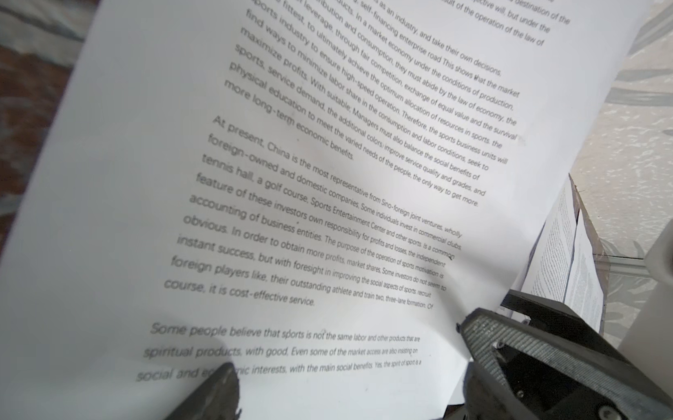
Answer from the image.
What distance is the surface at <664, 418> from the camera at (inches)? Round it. The surface at <664, 418> sits about 4 inches away.
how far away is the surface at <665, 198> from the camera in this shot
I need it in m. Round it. It's roughly 0.40 metres from the lens.
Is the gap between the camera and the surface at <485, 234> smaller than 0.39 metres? yes
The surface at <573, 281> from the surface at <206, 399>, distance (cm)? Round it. 51 centimetres
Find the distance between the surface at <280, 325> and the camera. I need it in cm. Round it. Looks like 11 centimetres.
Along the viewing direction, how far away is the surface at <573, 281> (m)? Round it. About 0.39 metres from the camera.
